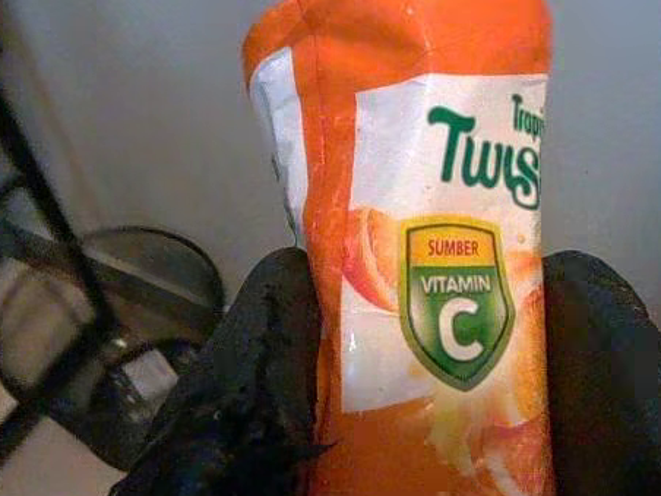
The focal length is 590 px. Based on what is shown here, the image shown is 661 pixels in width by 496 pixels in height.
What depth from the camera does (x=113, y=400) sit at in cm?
83.1

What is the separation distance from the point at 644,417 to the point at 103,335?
2.973 ft

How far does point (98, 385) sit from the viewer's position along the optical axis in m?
0.85

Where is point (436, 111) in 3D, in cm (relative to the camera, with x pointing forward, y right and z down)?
(7.7, 1.4, -1.8)

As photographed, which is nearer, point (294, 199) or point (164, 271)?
point (294, 199)

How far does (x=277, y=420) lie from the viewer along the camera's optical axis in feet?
0.22

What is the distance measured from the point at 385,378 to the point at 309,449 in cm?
1.3

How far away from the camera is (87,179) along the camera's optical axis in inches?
32.37

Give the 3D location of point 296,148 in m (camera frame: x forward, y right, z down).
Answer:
(0.086, -0.005, -0.014)

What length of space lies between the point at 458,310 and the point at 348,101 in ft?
0.10

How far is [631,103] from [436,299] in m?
0.36

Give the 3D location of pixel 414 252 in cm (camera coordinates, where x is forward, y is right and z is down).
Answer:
(7.7, 1.1, 0.1)

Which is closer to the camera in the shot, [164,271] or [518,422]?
[518,422]

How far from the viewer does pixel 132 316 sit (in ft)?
2.97

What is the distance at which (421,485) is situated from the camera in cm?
7.4

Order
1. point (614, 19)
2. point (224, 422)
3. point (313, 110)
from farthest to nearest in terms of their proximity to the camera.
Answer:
point (614, 19)
point (313, 110)
point (224, 422)

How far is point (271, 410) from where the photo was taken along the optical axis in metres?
0.07

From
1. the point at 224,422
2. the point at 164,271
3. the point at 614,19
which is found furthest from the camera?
the point at 164,271

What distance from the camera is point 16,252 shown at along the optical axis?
980 millimetres

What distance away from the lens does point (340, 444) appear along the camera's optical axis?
77 millimetres

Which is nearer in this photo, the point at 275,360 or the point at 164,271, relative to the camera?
the point at 275,360

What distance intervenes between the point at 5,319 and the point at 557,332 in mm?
975
